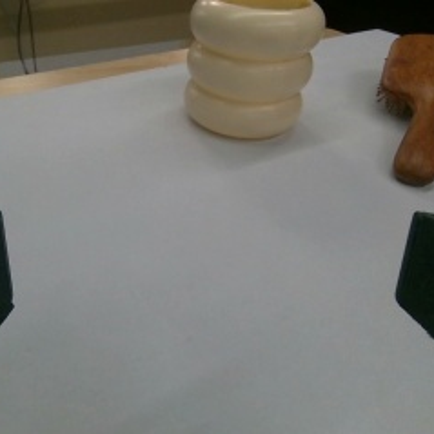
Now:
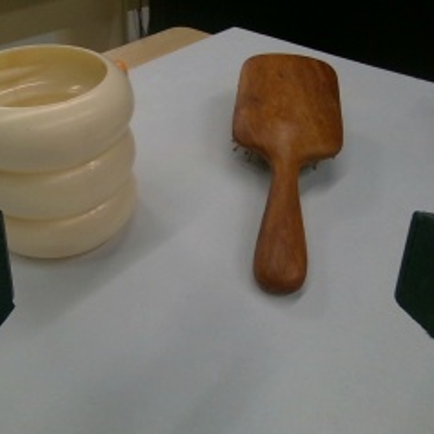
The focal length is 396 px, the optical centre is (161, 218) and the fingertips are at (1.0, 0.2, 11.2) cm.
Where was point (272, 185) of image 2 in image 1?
[413, 119]
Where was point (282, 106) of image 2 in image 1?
[429, 67]
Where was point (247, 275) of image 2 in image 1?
[387, 171]
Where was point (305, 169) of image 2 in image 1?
out of view
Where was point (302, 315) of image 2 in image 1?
[432, 200]
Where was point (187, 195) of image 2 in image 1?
[336, 123]
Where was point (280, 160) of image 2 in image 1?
[423, 102]
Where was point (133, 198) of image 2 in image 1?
[297, 113]
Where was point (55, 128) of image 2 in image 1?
[271, 27]
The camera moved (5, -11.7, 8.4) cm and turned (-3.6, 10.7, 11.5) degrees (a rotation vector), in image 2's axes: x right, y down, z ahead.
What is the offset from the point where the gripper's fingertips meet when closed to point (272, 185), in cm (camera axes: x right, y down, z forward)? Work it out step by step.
Match in image 1: (413, 119)
Lens distortion: small
Corrected for the turn = (413, 119) rotated by (3.6, -10.7, -11.5) degrees = (299, 64)
Parallax in y = 64 - 185 = -121 px
Pixels from centre = 64 - 218 = -154 px
Depth = (focal length * move down - pixels from centre * move ahead) / parallax = (396 * (-11.7) - (-154) * 8.4) / (-121) = (-4633.2 - (-1293.6)) / (-121) = -3339.6 / (-121) = 27.6 cm
Right of the camera = (x - centre x) * depth / focal length = (272 - 161) * 27.6 / 396 = 7.7 cm
Down from the camera = (y - centre y) * depth / focal length = (185 - 218) * 27.6 / 396 = -2.3 cm
From the fingertips = (right, down, depth) - fingertips = (7.7, -2.3, 27.6) - (1.0, 0.2, 11.2) = (6.7, -2.5, 16.4) cm
Is that point where the fingertips would close? no
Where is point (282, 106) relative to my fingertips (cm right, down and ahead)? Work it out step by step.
Match in image 1: (429, 67)
Lens distortion: small
Corrected for the turn = (429, 67) rotated by (3.6, -10.7, -11.5) degrees = (304, 13)
Parallax in y = 13 - 106 = -93 px
Pixels from centre = 13 - 218 = -205 px
Depth = (focal length * move down - pixels from centre * move ahead) / parallax = (396 * (-11.7) - (-205) * 8.4) / (-93) = (-4633.2 - (-1722)) / (-93) = -2911.2 / (-93) = 31.3 cm
Right of the camera = (x - centre x) * depth / focal length = (282 - 161) * 31.3 / 396 = 9.6 cm
Down from the camera = (y - centre y) * depth / focal length = (106 - 218) * 31.3 / 396 = -8.9 cm
From the fingertips = (right, down, depth) - fingertips = (9.6, -8.9, 31.3) - (1.0, 0.2, 11.2) = (8.6, -9.1, 20.1) cm
Is that point where the fingertips would close? no
